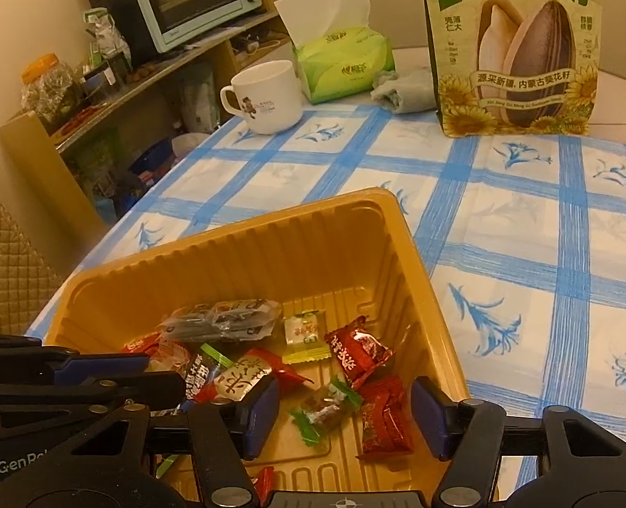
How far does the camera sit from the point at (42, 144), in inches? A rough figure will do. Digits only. 27
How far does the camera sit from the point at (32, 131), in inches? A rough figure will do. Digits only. 26
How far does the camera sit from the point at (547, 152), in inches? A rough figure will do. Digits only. 14
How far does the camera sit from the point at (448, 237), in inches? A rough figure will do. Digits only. 12
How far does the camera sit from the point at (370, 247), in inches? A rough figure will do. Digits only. 10
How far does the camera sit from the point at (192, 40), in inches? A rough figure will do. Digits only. 40
